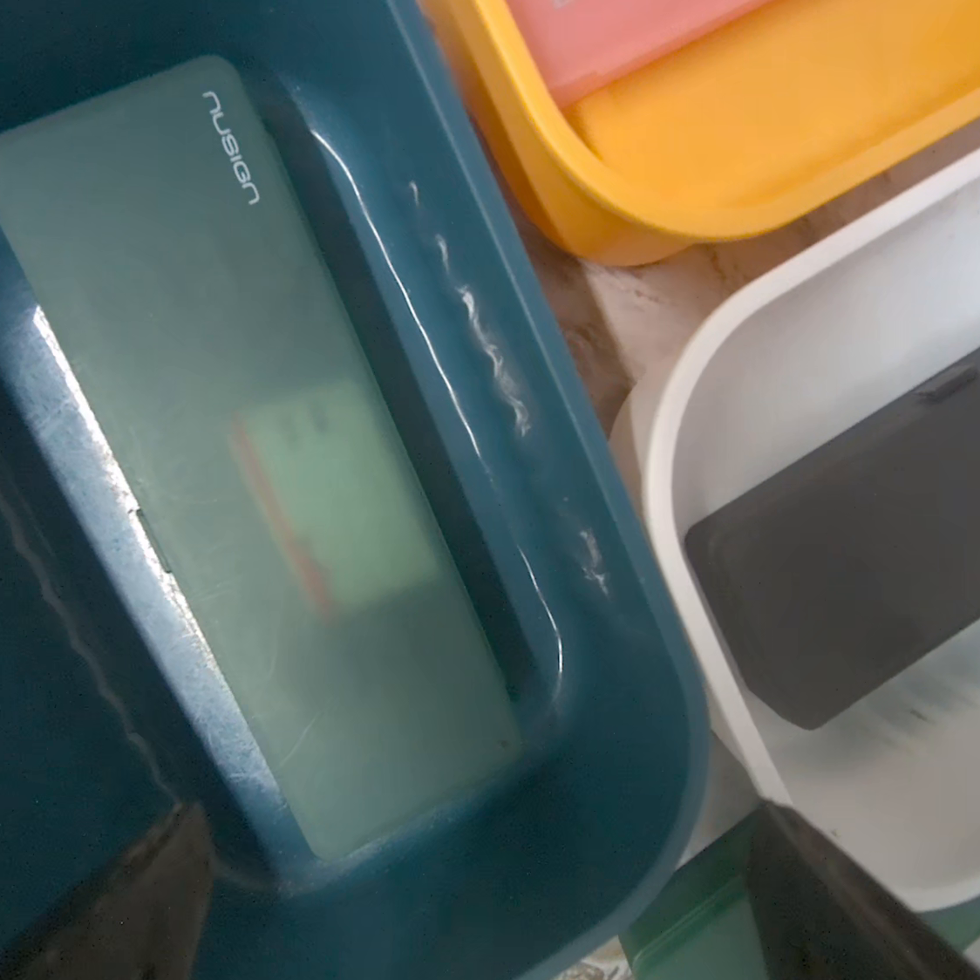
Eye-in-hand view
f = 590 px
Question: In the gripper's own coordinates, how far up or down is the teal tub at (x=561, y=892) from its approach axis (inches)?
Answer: You'd move 2.6 inches down.

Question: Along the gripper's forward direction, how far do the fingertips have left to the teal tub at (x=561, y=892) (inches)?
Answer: Around 1.3 inches to go.

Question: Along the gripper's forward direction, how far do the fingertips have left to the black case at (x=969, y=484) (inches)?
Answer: Around 4.4 inches to go.

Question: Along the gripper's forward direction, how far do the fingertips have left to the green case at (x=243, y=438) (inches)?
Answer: Around 3.3 inches to go.

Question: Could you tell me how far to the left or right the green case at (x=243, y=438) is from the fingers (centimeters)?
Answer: About 6.5 centimeters left, I think.

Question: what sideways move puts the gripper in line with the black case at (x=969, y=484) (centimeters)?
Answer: I'd say 15.7 centimeters right.

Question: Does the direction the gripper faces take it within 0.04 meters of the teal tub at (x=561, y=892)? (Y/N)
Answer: N

